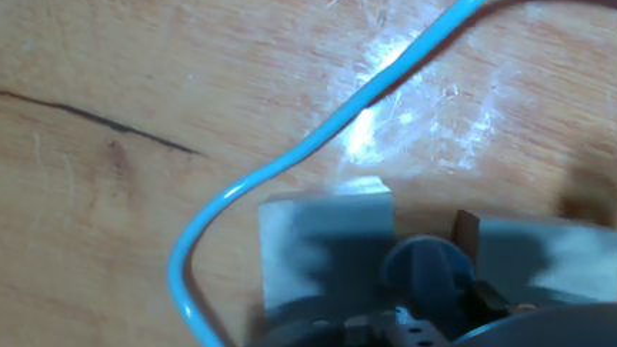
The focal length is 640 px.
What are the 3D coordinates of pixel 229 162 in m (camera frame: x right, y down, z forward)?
(-0.035, -0.005, 0.284)

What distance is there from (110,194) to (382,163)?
0.395ft

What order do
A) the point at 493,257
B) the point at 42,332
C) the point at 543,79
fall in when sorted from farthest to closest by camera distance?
the point at 42,332 → the point at 543,79 → the point at 493,257

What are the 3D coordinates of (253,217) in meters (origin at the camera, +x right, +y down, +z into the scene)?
(-0.024, 0.019, 0.284)

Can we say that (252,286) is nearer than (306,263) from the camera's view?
No

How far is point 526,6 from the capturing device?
27.2 centimetres

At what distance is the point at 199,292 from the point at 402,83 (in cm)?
12.7

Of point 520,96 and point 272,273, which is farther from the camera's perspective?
point 520,96

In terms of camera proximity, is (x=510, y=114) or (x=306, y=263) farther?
(x=510, y=114)

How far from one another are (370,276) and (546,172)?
0.320ft

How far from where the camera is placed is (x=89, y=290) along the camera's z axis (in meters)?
0.291

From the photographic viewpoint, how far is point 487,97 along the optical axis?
27.5 cm

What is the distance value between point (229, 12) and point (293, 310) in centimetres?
13.2

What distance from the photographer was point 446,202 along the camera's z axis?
0.278 m

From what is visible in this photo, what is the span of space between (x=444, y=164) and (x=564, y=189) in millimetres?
52

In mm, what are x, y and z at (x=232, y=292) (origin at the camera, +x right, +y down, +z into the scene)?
(-33, 52, 286)

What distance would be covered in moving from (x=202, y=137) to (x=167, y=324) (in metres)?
0.084

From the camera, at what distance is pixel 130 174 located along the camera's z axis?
0.287 m

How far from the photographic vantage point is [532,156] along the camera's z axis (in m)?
0.275

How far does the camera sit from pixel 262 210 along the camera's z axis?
234mm

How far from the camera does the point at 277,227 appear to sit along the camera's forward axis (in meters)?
0.233

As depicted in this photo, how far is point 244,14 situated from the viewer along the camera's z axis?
11.06 inches

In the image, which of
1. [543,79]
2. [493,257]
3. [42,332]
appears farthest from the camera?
[42,332]
